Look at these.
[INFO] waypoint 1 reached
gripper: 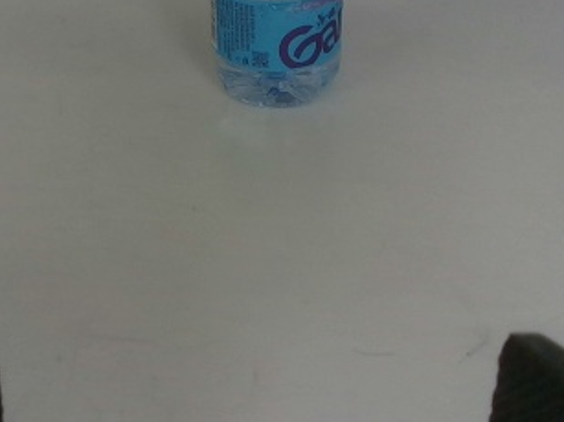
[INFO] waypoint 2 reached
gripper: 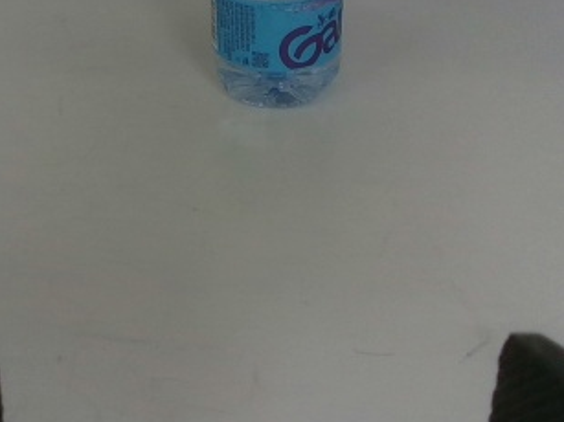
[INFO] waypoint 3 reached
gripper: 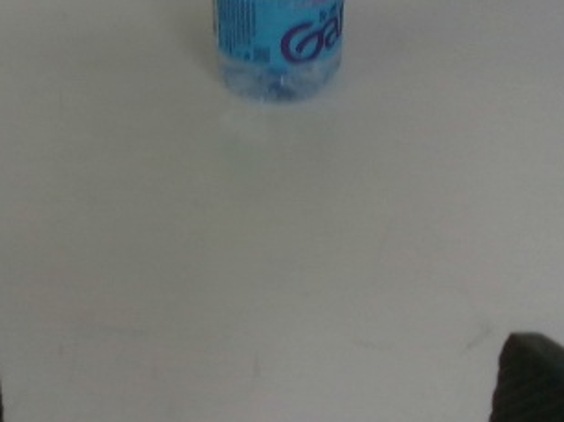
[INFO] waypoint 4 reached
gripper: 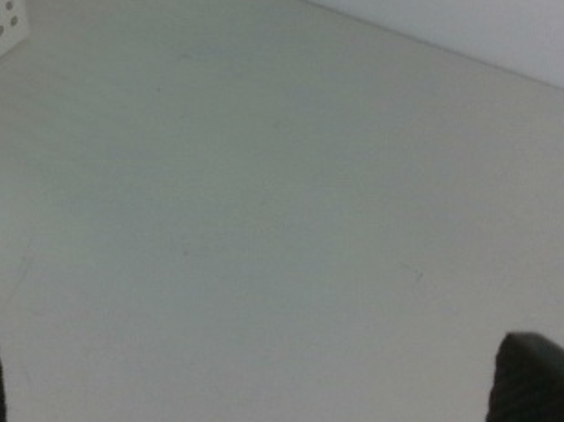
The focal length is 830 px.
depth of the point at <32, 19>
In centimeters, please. The picture puts the point at <32, 19> at a depth of 72 cm.
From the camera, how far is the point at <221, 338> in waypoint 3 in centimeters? The picture puts the point at <221, 338> in waypoint 3 at a depth of 31 cm.
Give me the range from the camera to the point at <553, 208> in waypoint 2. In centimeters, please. From where the picture was taken, the point at <553, 208> in waypoint 2 is about 37 cm away.
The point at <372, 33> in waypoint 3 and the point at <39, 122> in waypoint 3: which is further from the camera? Between the point at <372, 33> in waypoint 3 and the point at <39, 122> in waypoint 3, the greater distance from the camera belongs to the point at <372, 33> in waypoint 3.
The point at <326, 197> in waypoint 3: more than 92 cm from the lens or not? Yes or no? no
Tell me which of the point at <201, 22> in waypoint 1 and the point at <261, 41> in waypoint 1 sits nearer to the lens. Comparing the point at <201, 22> in waypoint 1 with the point at <261, 41> in waypoint 1, the nearer to the camera is the point at <261, 41> in waypoint 1.
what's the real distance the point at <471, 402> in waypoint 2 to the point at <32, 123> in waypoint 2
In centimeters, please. The distance separating the point at <471, 402> in waypoint 2 and the point at <32, 123> in waypoint 2 is roughly 25 cm.
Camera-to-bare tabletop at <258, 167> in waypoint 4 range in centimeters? The distance from the camera to the bare tabletop at <258, 167> in waypoint 4 is 59 cm.
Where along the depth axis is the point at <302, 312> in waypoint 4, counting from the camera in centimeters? The point at <302, 312> in waypoint 4 has a depth from the camera of 51 cm.
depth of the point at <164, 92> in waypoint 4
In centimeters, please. In camera coordinates, the point at <164, 92> in waypoint 4 has a depth of 65 cm.
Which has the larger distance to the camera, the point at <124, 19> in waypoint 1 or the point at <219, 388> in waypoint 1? Given the point at <124, 19> in waypoint 1 and the point at <219, 388> in waypoint 1, the farther one from the lens is the point at <124, 19> in waypoint 1.
